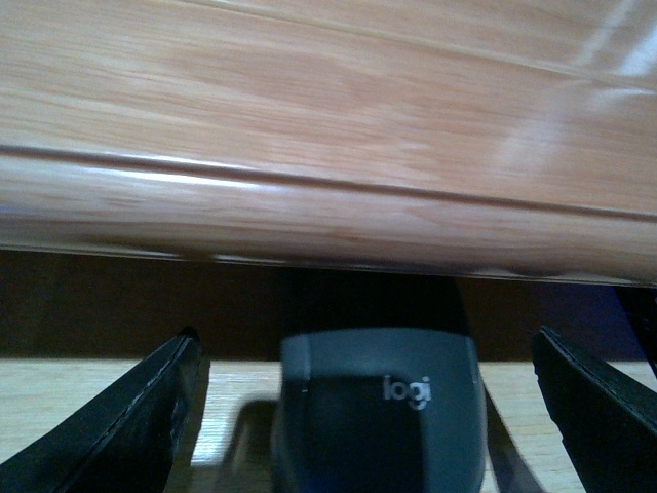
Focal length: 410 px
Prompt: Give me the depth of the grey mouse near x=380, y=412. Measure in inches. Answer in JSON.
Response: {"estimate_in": 3.5}

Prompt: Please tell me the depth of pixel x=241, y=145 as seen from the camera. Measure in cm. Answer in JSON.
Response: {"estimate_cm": 6.3}

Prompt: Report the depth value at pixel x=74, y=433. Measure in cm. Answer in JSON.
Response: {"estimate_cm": 6.5}

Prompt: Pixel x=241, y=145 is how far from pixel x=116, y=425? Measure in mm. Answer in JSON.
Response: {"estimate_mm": 51}

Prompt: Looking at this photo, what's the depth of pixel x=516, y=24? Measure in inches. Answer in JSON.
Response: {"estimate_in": 4.4}

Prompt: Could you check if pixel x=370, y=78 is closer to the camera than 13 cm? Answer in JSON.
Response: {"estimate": true}

